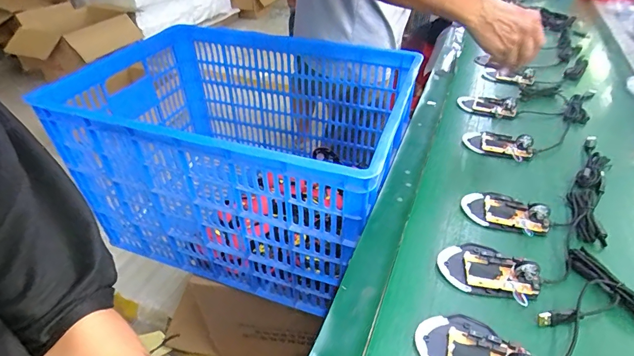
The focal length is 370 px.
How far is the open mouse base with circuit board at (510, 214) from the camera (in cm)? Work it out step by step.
Edge pixels: (459, 204), (550, 221)
True size ≈ 12.7 cm
Size in pixels = sqrt((550 - 459)^2 + (221 - 204)^2) = 93 px
Depth = focal length * true size / size in pixels = 370 * 12.7 / 93 = 50.5 cm
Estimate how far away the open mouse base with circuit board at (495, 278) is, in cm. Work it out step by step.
Edge pixels: (436, 259), (541, 285)
True size ≈ 12.8 cm
Size in pixels = sqrt((541 - 436)^2 + (285 - 259)^2) = 108 px
Depth = focal length * true size / size in pixels = 370 * 12.8 / 108 = 43.9 cm
